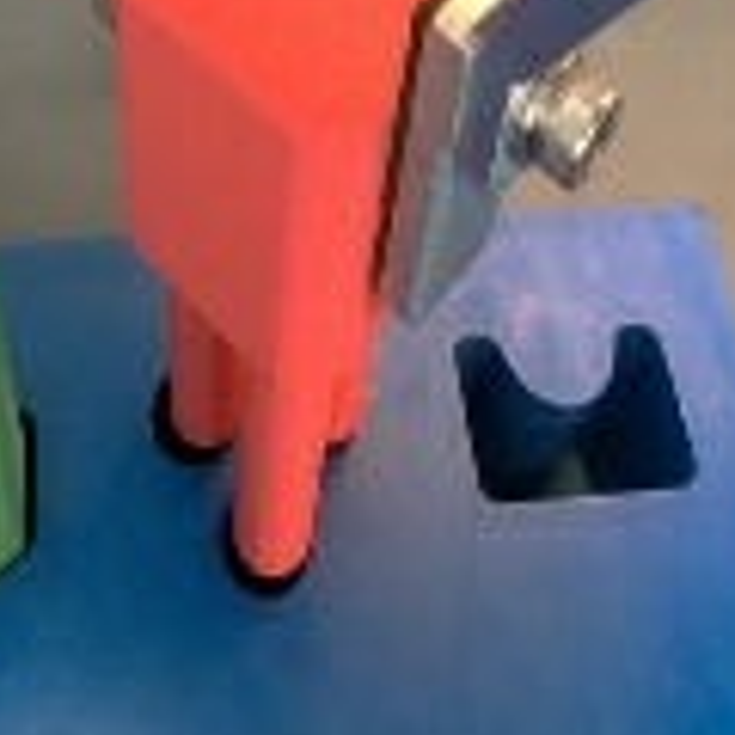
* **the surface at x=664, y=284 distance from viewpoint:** 24.6 centimeters
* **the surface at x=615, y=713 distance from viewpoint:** 20.3 centimeters
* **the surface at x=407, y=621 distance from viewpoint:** 20.1 centimeters
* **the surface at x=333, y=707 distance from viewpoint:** 19.1 centimeters
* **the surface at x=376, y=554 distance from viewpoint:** 20.5 centimeters
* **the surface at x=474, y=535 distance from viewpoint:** 21.1 centimeters
